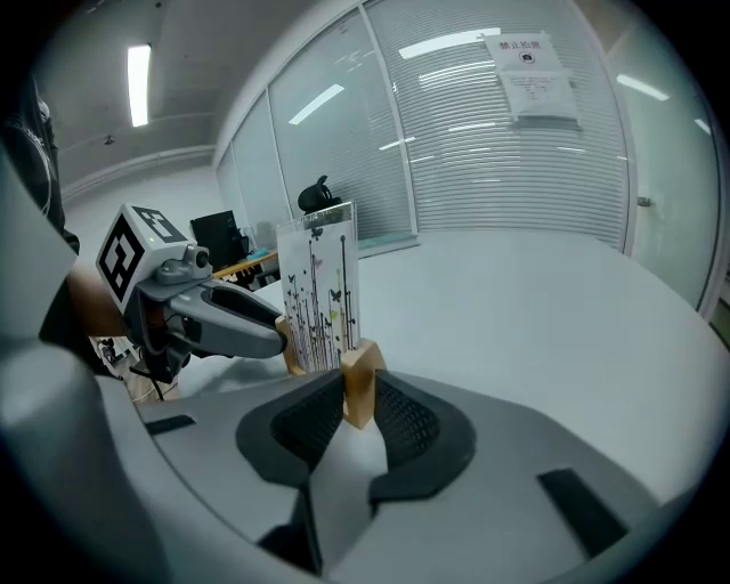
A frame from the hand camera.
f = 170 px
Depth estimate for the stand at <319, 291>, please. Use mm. About 116 mm
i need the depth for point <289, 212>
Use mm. About 1497 mm
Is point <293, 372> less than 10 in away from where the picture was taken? Yep
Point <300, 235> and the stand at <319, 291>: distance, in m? About 0.044 m
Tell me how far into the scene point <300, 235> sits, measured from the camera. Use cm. About 11.9 cm
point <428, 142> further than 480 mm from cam Yep
